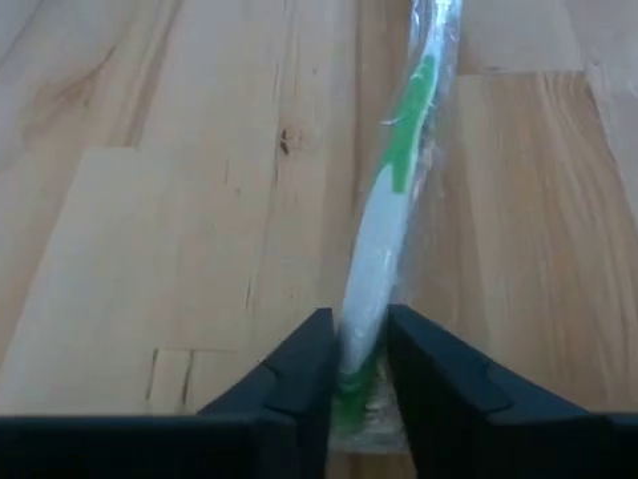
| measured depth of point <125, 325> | 12.0 cm |
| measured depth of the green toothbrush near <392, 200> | 12.1 cm |
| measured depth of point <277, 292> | 11.9 cm |
